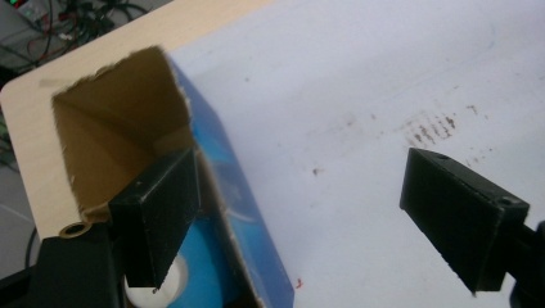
(1) Need depth of the spot at pixel column 522, row 171 from the camera. I need it in cm.
Solution: 33.0
(2) Camera-to-spot at pixel column 202, row 55 range in cm?
Solution: 39.4
(3) Could you check which is nearer to the camera, the spot at pixel column 107, row 94 or the spot at pixel column 404, row 111?
Solution: spot at pixel column 107, row 94
(4) Please determine how far apart the spot at pixel column 206, row 49 and the spot at pixel column 202, row 55 are. I need it in cm.
Solution: 1.1
(5) Which is the more faraway one, the spot at pixel column 465, row 137 or the spot at pixel column 206, row 49?
Solution: spot at pixel column 206, row 49
(6) How far apart, point to point, are the spot at pixel column 522, row 171 and the spot at pixel column 404, row 111 in cm?
Solution: 15.3
